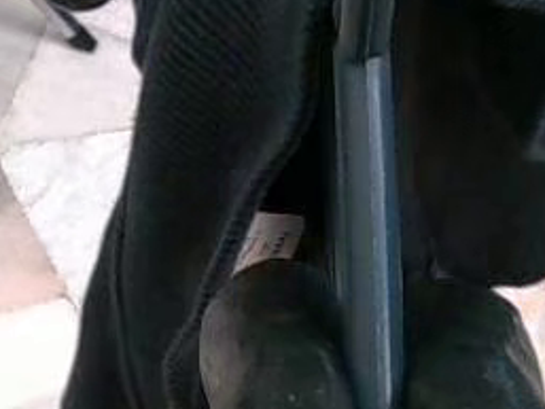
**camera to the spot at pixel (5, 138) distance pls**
112.0 centimeters.

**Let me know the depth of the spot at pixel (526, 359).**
7.5 centimeters.

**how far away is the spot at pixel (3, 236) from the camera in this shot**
103.8 centimeters.

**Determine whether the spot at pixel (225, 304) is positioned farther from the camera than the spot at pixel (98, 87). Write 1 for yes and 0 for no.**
0

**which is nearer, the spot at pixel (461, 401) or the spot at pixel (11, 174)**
The spot at pixel (461, 401).

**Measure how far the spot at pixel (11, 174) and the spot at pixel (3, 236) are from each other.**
9.1 centimeters.

